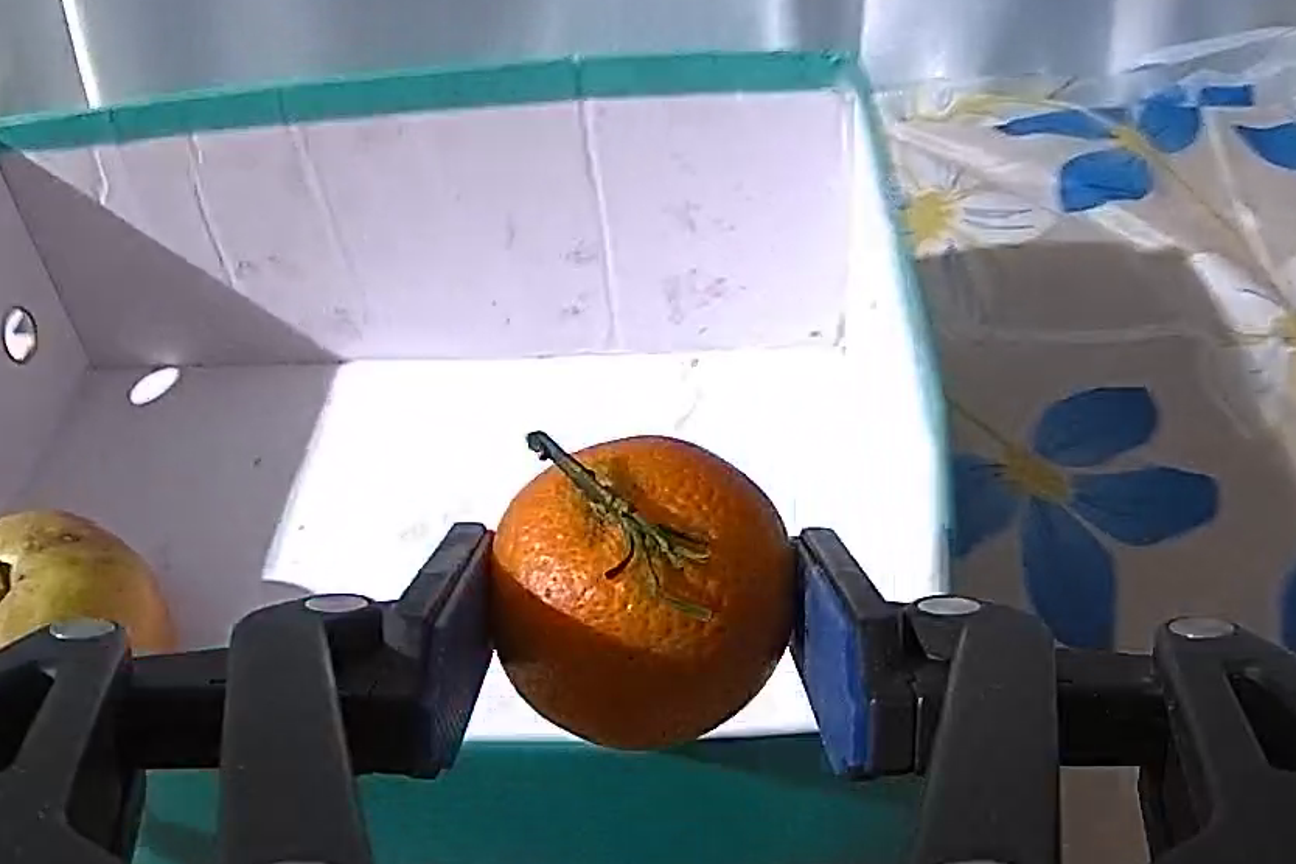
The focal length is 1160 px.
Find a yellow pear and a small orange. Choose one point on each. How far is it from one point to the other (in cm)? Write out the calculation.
Yellow pear: at (39, 566), depth ≈ 25.5 cm
Small orange: at (642, 566), depth ≈ 11.8 cm
Gap in the image plane ≈ 15.5 cm
Depth gap = 25.5 - 11.8 = 13.7 cm
Distance = sqrt(gap in the image plane^2 + depth gap^2) = sqrt(15.5^2 + 13.7^2) = 20.7 cm
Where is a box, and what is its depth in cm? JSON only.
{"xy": [297, 320], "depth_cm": 38.3}
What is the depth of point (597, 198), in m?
0.345
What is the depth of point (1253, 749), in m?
0.066
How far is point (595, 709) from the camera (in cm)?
12.0
